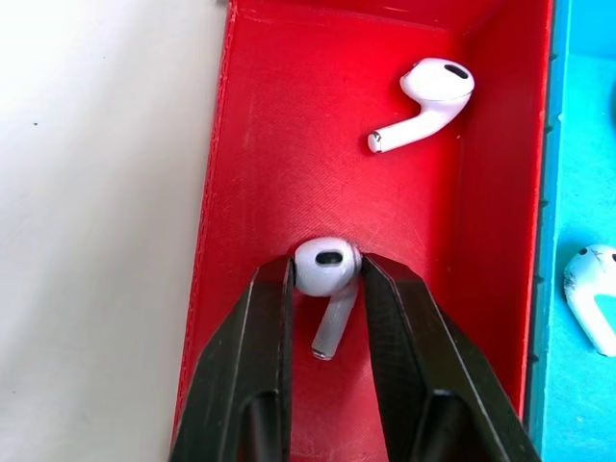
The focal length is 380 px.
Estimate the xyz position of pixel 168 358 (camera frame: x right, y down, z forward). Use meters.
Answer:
(-0.041, 0.039, 0.114)

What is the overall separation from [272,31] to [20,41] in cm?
7.7

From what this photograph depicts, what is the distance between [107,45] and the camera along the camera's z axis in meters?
0.118

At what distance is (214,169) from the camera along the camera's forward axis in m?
0.116

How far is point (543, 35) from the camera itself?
0.094 meters

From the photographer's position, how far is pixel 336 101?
121mm

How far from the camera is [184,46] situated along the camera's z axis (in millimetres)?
120

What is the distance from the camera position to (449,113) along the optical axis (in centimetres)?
11.7

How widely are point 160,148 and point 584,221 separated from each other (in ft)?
0.459

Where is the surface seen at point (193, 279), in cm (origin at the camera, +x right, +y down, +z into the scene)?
(-3.3, 1.6, 11.4)

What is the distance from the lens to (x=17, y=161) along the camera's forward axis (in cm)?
11.3

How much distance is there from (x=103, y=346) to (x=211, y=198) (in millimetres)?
54

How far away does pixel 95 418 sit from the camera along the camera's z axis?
0.363 ft

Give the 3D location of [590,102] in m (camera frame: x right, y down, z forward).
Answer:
(0.098, -0.043, 0.131)

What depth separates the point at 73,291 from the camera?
113 millimetres

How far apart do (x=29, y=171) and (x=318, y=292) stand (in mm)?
93

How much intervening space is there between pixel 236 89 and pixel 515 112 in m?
0.080

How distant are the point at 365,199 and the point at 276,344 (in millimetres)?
68
